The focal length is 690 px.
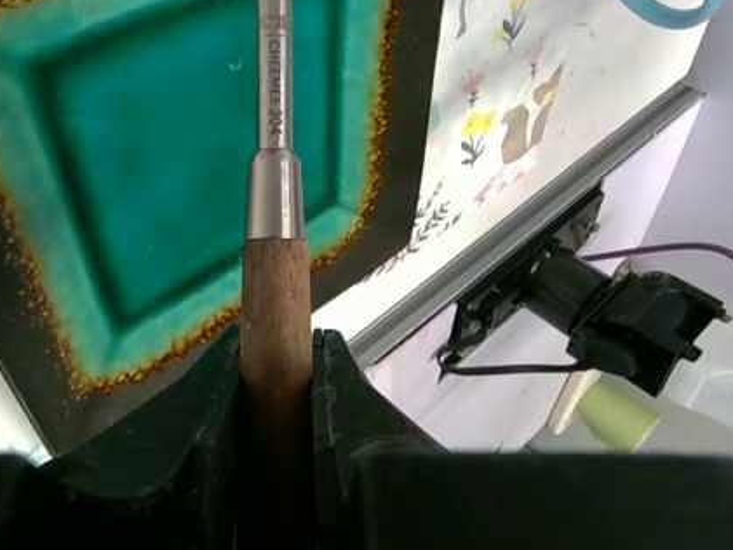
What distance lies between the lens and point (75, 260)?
0.747ft

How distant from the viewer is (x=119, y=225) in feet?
0.776

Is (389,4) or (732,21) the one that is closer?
(389,4)

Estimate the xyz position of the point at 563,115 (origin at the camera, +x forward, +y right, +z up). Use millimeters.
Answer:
(499, 140, 114)

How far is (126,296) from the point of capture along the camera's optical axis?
0.848 feet

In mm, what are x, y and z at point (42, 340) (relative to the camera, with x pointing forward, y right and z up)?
(229, -112, -23)

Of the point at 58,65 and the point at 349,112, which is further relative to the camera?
the point at 349,112

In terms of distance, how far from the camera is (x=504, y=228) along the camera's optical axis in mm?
538

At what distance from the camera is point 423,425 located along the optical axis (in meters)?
0.673

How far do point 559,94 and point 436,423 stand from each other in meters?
0.359

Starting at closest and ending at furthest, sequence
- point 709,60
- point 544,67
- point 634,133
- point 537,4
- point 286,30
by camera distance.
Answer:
point 286,30 < point 537,4 < point 544,67 < point 634,133 < point 709,60

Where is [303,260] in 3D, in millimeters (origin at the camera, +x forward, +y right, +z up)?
(113, -11, 2)

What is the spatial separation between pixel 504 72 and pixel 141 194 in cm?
24.3

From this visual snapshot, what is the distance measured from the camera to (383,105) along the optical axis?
0.985ft

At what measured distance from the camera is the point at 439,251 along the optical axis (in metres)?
0.474

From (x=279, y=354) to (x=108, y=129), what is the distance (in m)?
0.137

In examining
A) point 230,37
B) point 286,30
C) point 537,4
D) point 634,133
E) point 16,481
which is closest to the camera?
point 16,481

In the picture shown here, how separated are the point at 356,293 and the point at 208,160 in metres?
0.181

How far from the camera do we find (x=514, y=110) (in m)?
0.435

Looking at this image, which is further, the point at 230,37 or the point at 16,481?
the point at 230,37

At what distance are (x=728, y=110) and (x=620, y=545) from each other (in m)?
0.797

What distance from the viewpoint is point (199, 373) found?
0.112m

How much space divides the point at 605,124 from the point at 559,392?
60.6cm
